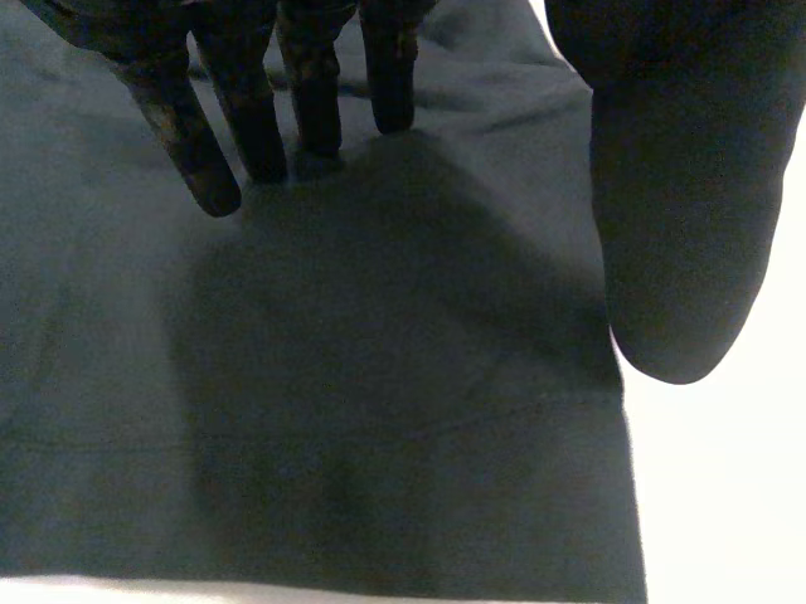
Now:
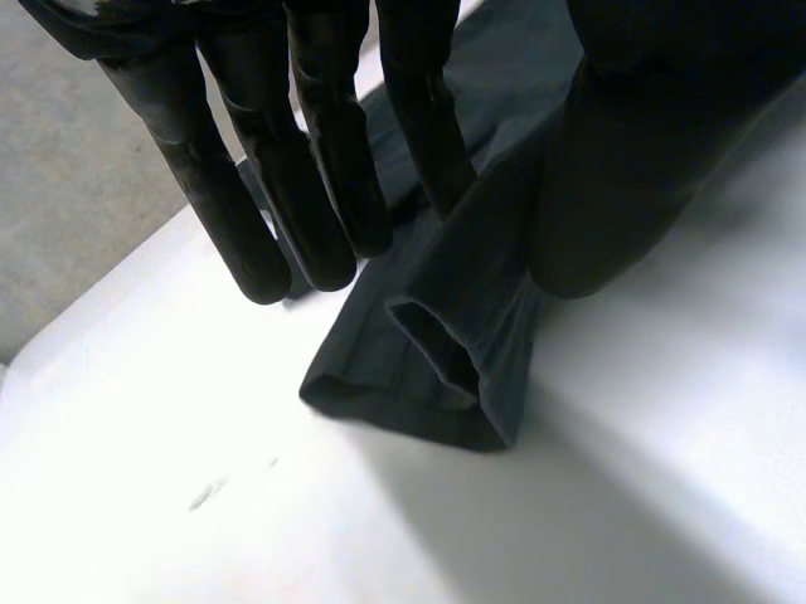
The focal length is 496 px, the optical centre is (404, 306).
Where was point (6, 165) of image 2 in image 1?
out of view
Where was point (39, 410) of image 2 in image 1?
out of view
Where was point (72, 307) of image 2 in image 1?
out of view
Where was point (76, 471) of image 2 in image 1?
out of view
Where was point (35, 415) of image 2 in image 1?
out of view
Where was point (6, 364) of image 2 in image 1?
out of view
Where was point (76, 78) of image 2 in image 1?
out of view
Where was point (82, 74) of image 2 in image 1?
out of view
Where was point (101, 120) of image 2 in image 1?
out of view
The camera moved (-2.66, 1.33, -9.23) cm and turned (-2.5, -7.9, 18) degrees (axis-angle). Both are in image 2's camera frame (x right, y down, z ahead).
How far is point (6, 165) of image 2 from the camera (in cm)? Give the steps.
In image 1: out of view, so can't triangulate
Depth by eye ≈ 63.7 cm
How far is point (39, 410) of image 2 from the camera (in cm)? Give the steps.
In image 1: out of view, so can't triangulate
Depth by eye ≈ 55.2 cm
